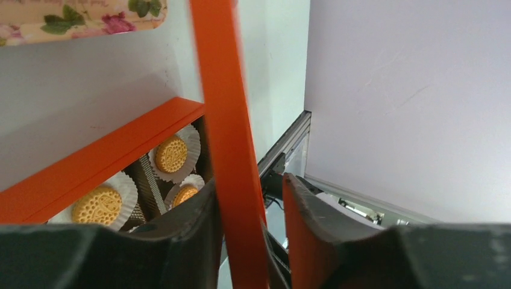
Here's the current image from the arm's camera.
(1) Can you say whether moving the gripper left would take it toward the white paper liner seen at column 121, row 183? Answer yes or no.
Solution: Yes
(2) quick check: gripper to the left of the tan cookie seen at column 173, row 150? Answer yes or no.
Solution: No
